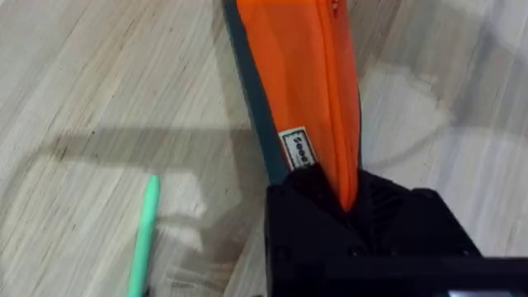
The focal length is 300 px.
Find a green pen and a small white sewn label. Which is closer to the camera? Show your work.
Green pen: at (147, 219), depth ≈ 21.5 cm
Small white sewn label: at (295, 143), depth ≈ 18.2 cm
Comparison: 18.2 < 21.5
Closer to the camera: small white sewn label
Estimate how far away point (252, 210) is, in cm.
23.9
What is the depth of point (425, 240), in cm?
12.9
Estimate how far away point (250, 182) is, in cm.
24.0
